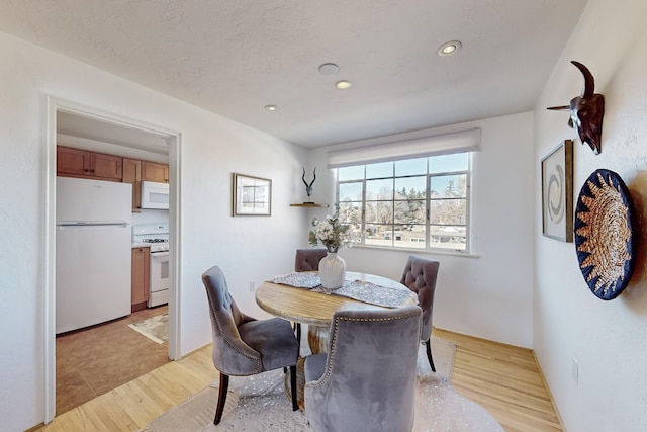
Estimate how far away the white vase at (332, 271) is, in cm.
208.8
